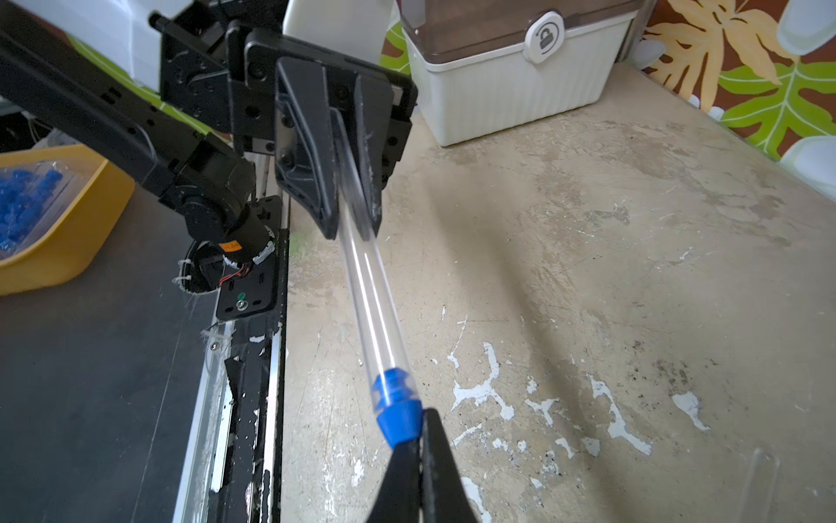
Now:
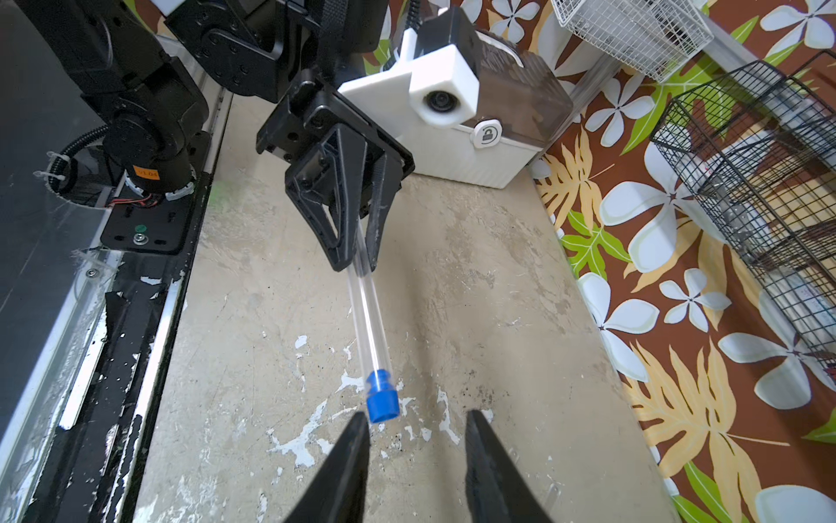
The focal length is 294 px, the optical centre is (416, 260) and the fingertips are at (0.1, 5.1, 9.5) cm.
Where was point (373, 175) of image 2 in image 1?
[355, 111]
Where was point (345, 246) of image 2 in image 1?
[329, 202]
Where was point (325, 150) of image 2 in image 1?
[281, 103]
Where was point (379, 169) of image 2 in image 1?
[357, 98]
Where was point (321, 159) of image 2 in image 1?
[283, 117]
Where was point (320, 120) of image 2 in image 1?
[259, 67]
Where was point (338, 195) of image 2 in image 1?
[308, 149]
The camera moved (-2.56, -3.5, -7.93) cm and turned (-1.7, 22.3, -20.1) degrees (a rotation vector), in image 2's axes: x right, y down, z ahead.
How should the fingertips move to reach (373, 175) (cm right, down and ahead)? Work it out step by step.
Same point in image 1: (355, 111)
Lens distortion: small
Corrected for the turn = (355, 111) rotated by (1.7, -22.3, 20.1) degrees = (289, 43)
Shift in y = 43 - 175 = -132 px
Pixels from centre = 43 - 260 = -217 px
Depth = (focal length × move down - pixels from centre × move ahead) / shift = (294 × (-3.5) - (-217) × (-7.93)) / (-132) = (-1029 - 1720.81) / (-132) = -2749.81 / (-132) = 20.8 cm
Right of the camera ≈ -3.0 cm
Down from the camera ≈ -5.6 cm
Offset = (right, down, depth) - fingertips = (-3.0, -5.6, 20.8) - (0.1, 5.1, 9.5) = (-3.1, -10.7, 11.3) cm
Is that point where the fingertips would close? no
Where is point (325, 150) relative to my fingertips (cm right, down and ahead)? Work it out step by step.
Same point in image 1: (281, 103)
Lens distortion: small
Corrected for the turn = (281, 103) rotated by (1.7, -22.3, 20.1) degrees = (195, -24)
Shift in y = -24 - 150 = -174 px
Pixels from centre = -24 - 260 = -284 px
Depth = (focal length × move down - pixels from centre × move ahead) / shift = (294 × (-3.5) - (-284) × (-7.93)) / (-174) = (-1029 - 2252.12) / (-174) = -3281.12 / (-174) = 18.9 cm
Right of the camera ≈ -5.9 cm
Down from the camera ≈ -6.6 cm
Offset = (right, down, depth) - fingertips = (-5.9, -6.6, 18.9) - (0.1, 5.1, 9.5) = (-6.0, -11.7, 9.4) cm
Is that point where the fingertips would close? no
